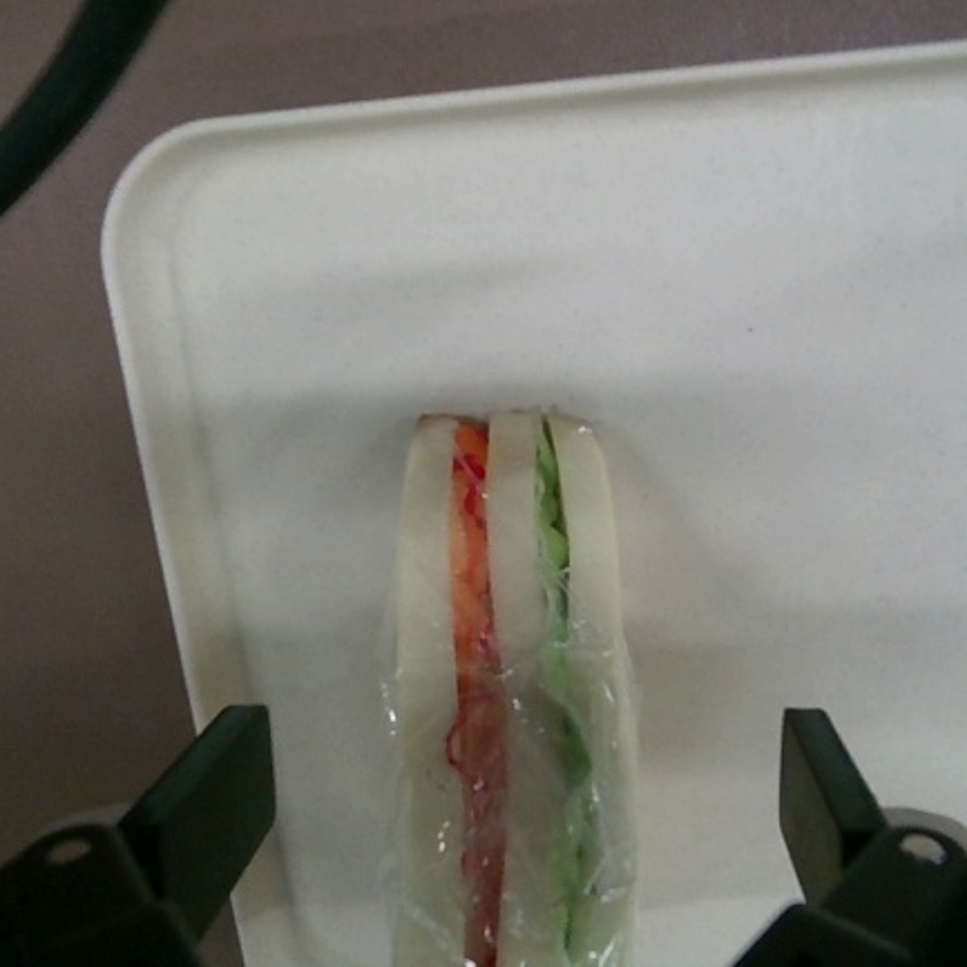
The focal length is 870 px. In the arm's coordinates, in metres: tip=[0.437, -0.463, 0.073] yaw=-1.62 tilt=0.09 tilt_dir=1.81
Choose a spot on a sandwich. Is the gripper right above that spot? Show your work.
Sandwich: pixel (514, 677)
Going straight down, the gripper lands at: (546, 677)
Offset right in the image ~ -0.007 m
Offset up in the image ~ 0.000 m
Image right, in the arm's axes = (cos(yaw), sin(yaw)) = (cos(-1.62), sin(-1.62)) = (-0.049, -0.999)
Image up, in the arm's axes = (-sin(yaw), cos(yaw)) = (0.999, -0.049)
Move = offset right * image right + offset up * image up = -0.007 * (-0.049, -0.999) + 0.000 * (0.999, -0.049) = (0.000, 0.007) m
Target = tip + move = (0.437, -0.463) + (0.000, 0.007) = (0.437, -0.456) m
Length of the move = sqrt(0.000**2 + 0.007**2) = 0.007 m
Lined up (within 0.02 m)? 0.007 < 0.02, so yes
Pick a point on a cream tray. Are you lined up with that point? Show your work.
Cream tray: pixel (950, 342)
Going straight down, the gripper lands at: (546, 677)
Offset right in the image ~ 0.093 m
Offset up in the image ~ 0.066 m
Image right, in the arm's axes = (cos(yaw), sin(yaw)) = (cos(-1.62), sin(-1.62)) = (-0.049, -0.999)
Image up, in the arm's axes = (-sin(yaw), cos(yaw)) = (0.999, -0.049)
Move = offset right * image right + offset up * image up = 0.093 * (-0.049, -0.999) + 0.066 * (0.999, -0.049) = (0.061, -0.096) m
Target = tip + move = (0.437, -0.463) + (0.061, -0.096) = (0.498, -0.559) m
Length of the move = sqrt(0.061**2 + (-0.096)**2) = 0.114 m
Lined up (within 0.02 m)? 0.114 >= 0.02, so no
